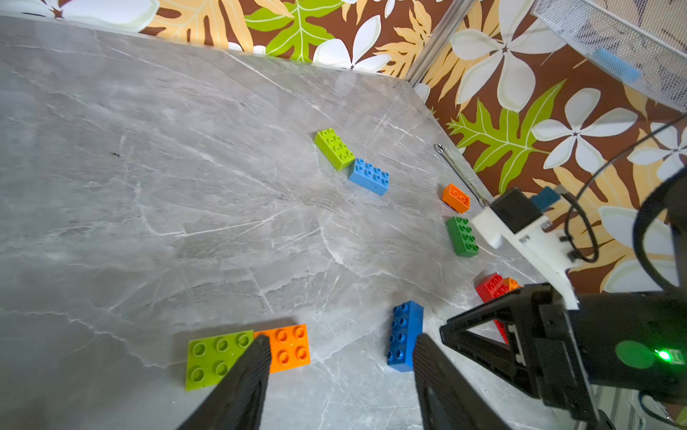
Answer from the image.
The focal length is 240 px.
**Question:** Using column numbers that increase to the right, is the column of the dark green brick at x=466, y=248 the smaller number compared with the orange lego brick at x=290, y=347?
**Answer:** no

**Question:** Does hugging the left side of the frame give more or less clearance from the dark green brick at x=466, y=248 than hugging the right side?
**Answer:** more

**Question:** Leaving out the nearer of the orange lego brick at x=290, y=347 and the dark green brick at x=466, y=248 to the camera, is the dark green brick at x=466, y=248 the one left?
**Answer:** yes

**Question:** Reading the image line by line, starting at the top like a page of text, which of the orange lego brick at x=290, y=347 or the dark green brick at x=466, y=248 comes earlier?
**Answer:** the dark green brick

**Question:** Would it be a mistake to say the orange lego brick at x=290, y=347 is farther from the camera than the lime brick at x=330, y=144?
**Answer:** yes

